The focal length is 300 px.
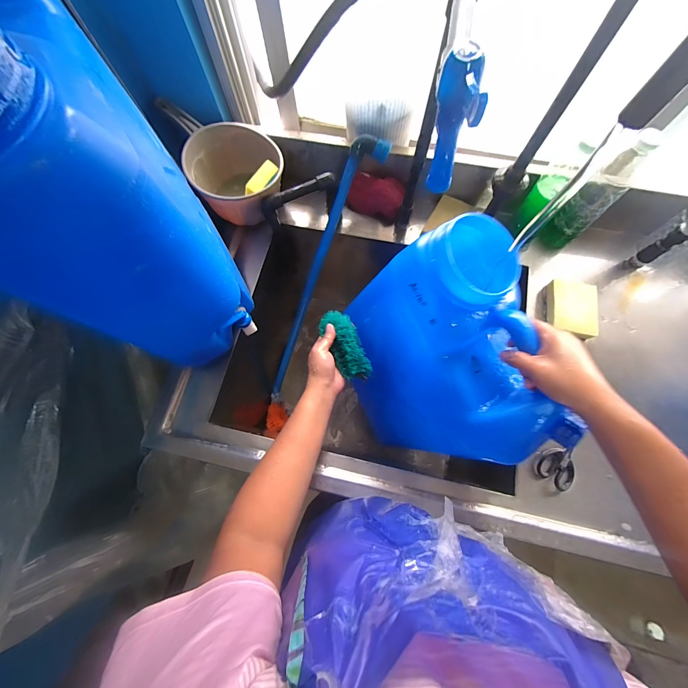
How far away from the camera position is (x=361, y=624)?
7.89 inches

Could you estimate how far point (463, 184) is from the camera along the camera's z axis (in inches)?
23.69

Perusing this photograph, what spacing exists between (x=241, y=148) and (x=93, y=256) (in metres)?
0.488

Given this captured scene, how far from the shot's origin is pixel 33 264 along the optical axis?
0.807ft

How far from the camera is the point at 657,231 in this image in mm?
557

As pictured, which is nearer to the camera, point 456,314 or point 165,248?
point 165,248

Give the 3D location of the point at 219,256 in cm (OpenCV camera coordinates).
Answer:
(-16.4, -11.6, 39.8)

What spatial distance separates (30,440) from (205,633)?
49.3 centimetres

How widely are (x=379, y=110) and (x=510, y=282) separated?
361 mm

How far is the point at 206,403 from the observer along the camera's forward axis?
533mm

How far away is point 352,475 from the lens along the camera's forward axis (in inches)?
19.44

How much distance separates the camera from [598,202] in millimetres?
497

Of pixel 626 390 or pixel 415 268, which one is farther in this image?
pixel 626 390

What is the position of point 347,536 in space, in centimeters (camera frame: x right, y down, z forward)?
(0.3, 19.6, 30.7)

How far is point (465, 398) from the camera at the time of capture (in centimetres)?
40.2

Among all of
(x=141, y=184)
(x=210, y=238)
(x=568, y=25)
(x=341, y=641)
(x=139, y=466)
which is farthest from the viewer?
(x=139, y=466)

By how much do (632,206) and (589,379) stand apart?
1.553 ft

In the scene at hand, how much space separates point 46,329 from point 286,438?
415 millimetres

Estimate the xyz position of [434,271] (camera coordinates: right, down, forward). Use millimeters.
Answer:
(112, -90, 375)

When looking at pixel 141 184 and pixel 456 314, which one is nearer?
pixel 141 184

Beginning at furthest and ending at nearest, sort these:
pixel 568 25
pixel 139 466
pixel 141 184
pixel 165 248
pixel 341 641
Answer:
pixel 139 466, pixel 568 25, pixel 165 248, pixel 141 184, pixel 341 641

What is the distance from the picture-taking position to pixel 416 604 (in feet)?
0.660

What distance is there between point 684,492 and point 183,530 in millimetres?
935
